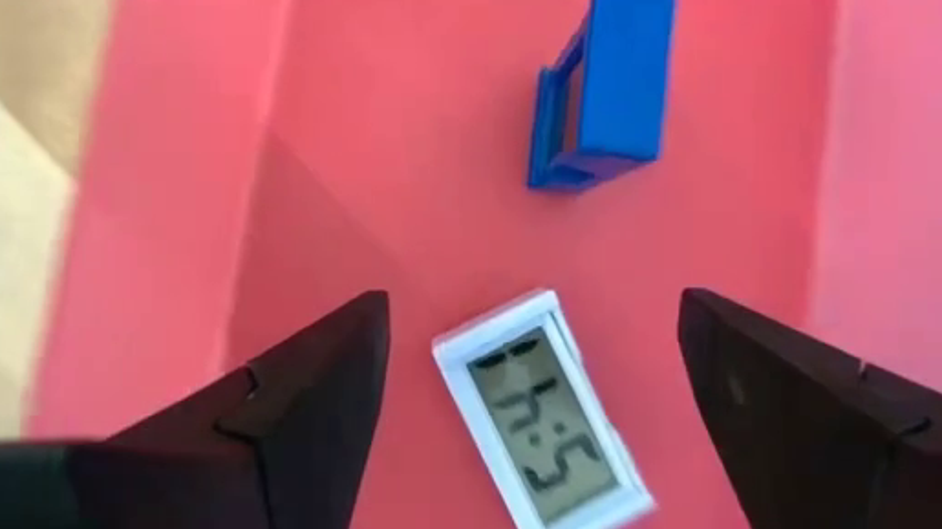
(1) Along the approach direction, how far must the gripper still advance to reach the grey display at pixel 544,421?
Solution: 2.8 centimetres
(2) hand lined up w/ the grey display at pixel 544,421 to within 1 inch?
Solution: No
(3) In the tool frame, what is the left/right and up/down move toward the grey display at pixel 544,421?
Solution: Right by 0.4 centimetres, then down by 4.7 centimetres
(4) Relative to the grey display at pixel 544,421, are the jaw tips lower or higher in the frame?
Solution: Higher
